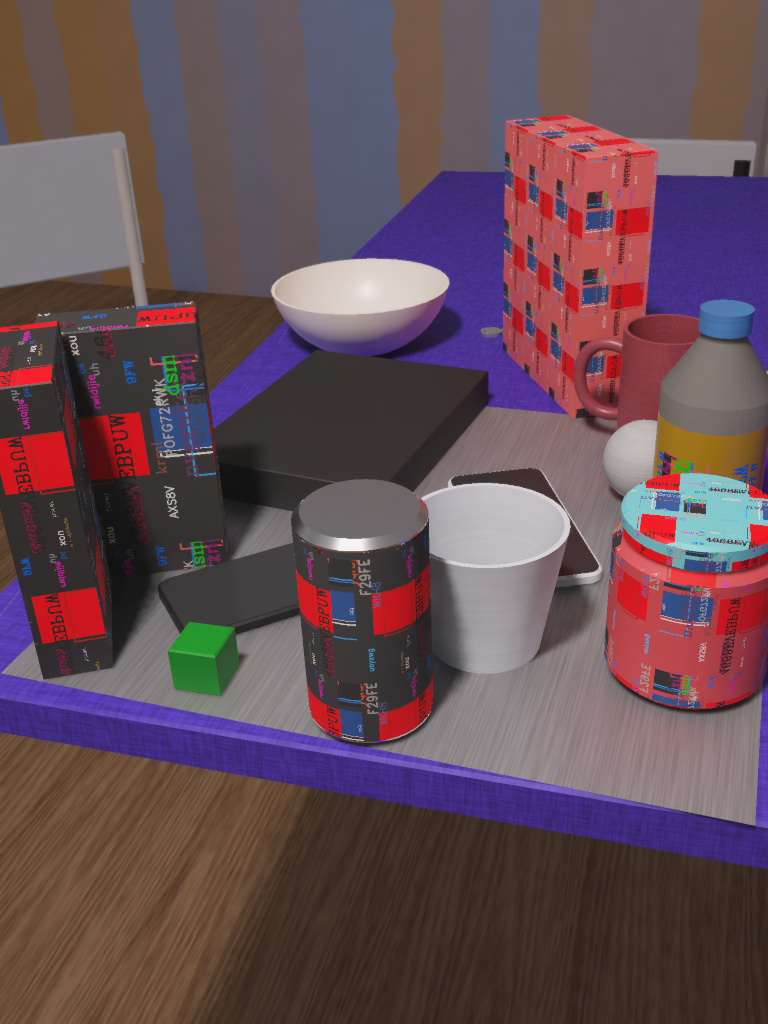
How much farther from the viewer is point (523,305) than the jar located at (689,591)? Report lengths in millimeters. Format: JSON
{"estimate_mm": 423}
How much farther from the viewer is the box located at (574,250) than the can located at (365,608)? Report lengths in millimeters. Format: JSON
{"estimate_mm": 316}
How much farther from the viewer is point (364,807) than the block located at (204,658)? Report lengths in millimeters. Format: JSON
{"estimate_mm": 1121}
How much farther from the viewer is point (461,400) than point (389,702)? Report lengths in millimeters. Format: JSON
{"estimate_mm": 312}
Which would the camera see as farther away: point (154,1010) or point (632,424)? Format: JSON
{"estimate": "point (154,1010)"}
